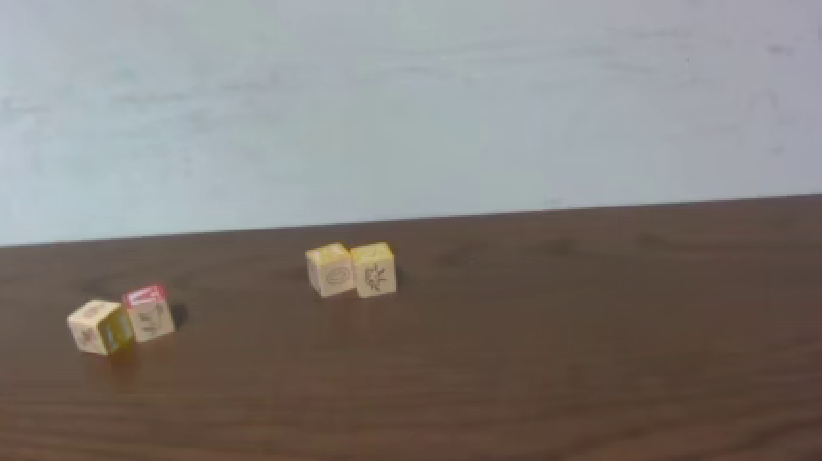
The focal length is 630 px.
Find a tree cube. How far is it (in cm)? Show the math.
Pixel: (98, 321)
Edges: (74, 340), (126, 315)
Size in the image = sqrt((126 - 74)^2 + (340 - 315)^2) = 58 px
True size: about 4.1 cm
Depth = focal length * true size / size in the image = 630 * 4.1 / 58 = 44.5 cm
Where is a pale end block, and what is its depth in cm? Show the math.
Pixel: (371, 254)
Edges: (370, 244), (378, 295)
Size in the image = sqrt((378 - 370)^2 + (295 - 244)^2) = 52 px
True size: about 4.0 cm
Depth = focal length * true size / size in the image = 630 * 4.0 / 52 = 48.5 cm
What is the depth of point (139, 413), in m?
0.397
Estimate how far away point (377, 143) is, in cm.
56.9
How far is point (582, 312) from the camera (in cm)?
43.3
